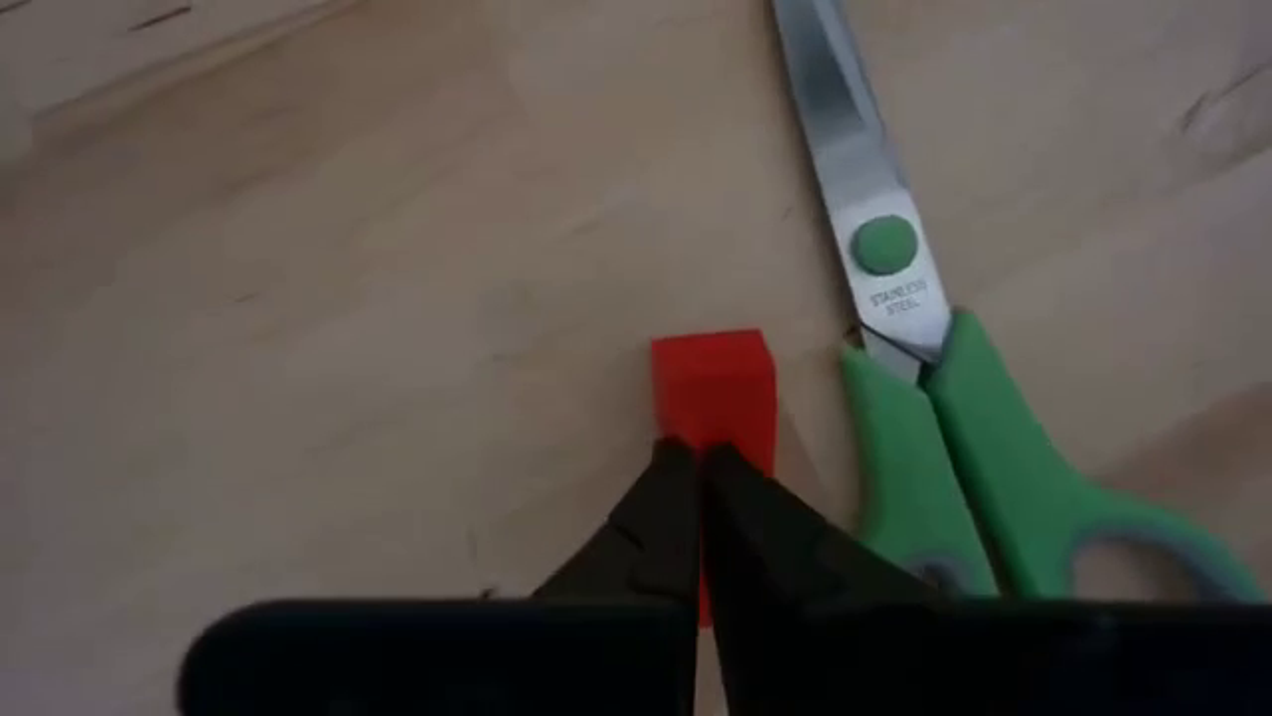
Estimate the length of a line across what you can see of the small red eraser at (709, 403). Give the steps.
Physical size ≈ 1.9 cm
Edges: (656, 403), (776, 403)
Size in the image = 776 - 656 = 120 px
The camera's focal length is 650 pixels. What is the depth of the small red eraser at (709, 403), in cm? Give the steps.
Depth = focal length * physical size / size in the image = 650 * 1.9 / 120 = 10.3 cm
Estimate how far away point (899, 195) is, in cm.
10.6
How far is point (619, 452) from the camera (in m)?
0.11
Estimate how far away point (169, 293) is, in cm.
9.8
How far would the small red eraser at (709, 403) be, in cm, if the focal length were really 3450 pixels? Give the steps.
Depth = focal length * physical size / size in the image = 3450 * 1.9 / 120 = 54.6 cm
